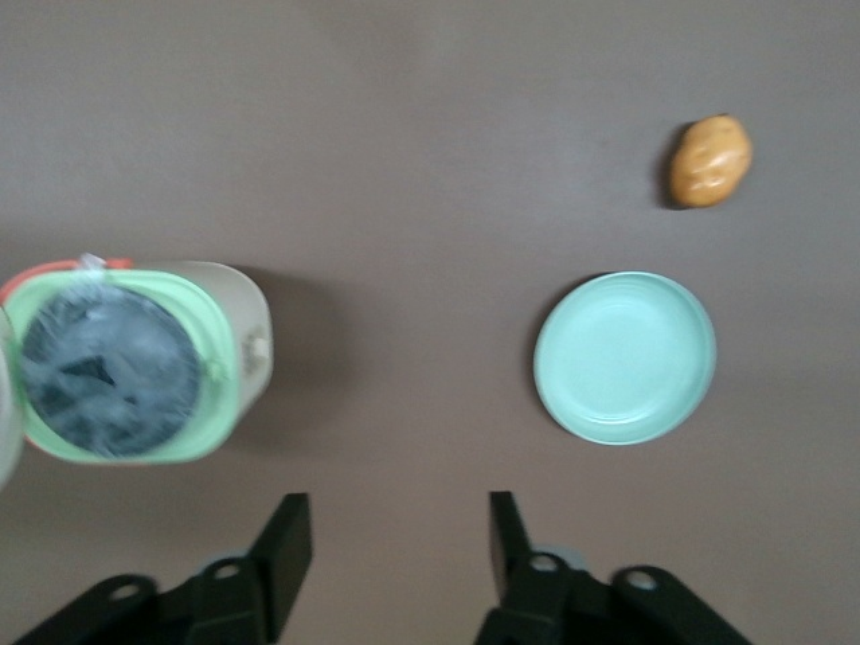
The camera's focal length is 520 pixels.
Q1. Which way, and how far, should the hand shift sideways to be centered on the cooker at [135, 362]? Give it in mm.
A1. 223 mm to the left

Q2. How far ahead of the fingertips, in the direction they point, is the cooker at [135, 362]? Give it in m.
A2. approx. 0.240 m

